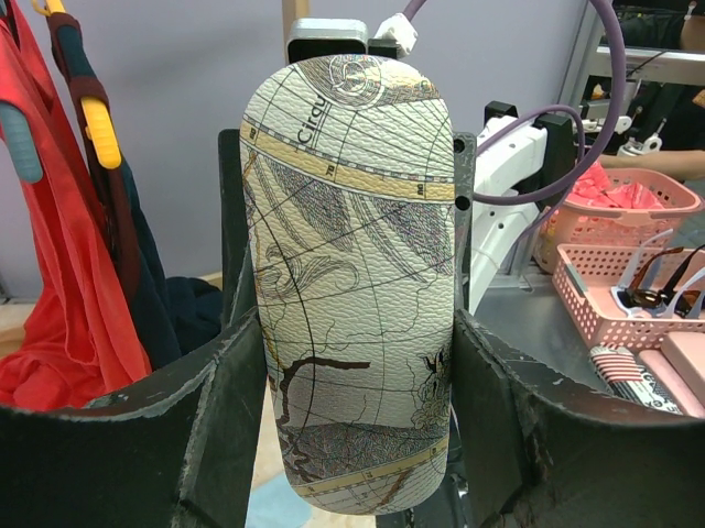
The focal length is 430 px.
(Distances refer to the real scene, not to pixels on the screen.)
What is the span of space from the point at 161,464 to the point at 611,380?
714 mm

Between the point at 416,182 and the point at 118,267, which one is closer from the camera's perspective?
the point at 416,182

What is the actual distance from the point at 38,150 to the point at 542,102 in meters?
0.724

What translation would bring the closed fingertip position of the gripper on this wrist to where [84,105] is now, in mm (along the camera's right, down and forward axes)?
(-199, -135, 159)

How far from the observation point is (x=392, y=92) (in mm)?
113

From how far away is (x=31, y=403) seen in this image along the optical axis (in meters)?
0.526

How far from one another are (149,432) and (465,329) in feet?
0.283

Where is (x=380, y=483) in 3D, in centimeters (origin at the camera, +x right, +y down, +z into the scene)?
(0.8, 7.4, 14.5)

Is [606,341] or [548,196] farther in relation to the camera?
[606,341]

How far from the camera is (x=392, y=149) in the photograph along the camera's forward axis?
0.114 metres

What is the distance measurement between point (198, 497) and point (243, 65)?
682mm

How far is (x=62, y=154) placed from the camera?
345 millimetres

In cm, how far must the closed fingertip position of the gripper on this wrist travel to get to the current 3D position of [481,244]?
39.2

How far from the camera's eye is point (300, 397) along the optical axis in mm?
134

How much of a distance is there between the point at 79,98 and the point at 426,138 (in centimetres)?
30.6

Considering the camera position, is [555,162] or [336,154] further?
[555,162]

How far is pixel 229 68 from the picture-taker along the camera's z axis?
25.58 inches

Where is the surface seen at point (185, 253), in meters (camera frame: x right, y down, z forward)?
(-0.326, -0.021, 0.810)

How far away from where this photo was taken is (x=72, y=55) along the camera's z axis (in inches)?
12.55

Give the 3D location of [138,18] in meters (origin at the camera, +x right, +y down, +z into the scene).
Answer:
(-0.309, -0.347, 0.598)

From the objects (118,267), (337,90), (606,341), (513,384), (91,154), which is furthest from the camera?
(606,341)

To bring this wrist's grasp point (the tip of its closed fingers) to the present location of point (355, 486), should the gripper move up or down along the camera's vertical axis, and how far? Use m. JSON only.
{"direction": "down", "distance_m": 0.057}

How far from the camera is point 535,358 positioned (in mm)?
699

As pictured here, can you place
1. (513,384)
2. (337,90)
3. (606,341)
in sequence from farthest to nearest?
(606,341) > (337,90) > (513,384)

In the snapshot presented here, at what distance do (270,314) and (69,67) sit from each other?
311 mm

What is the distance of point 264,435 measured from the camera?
1.873ft

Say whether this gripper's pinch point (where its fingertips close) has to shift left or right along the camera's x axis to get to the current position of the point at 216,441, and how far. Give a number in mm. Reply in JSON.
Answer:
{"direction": "left", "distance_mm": 31}
